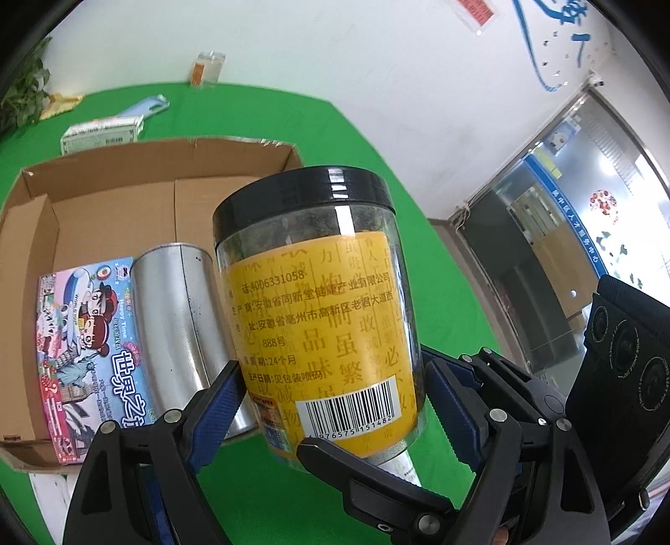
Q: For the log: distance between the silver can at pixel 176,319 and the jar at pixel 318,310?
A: 16.8cm
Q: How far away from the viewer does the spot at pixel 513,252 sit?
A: 212.2cm
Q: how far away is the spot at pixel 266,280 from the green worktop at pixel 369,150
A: 78.9cm
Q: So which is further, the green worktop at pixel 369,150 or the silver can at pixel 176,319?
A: the green worktop
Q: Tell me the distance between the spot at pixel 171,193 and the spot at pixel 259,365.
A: 35.5cm
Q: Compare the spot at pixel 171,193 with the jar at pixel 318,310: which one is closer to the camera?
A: the jar at pixel 318,310
